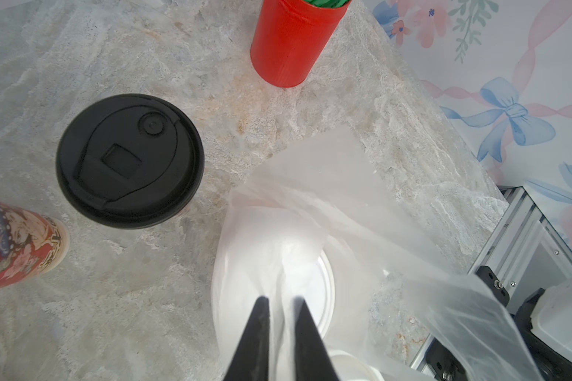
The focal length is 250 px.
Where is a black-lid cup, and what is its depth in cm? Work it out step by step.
Pixel: (131, 159)
Opposite edges: (130, 94), (130, 228)
Apparent size = 228 - 94 = 134 px
Real size: about 8.3 cm
Depth = focal length * real size / apparent size = 250 * 8.3 / 134 = 15.5 cm
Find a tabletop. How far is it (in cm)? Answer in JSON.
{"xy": [126, 304], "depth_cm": 28.5}
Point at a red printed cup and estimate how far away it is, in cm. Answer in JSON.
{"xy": [7, 246], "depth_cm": 18.3}
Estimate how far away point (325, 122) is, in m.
0.415
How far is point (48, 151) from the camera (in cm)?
29.8
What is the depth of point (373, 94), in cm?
46.3
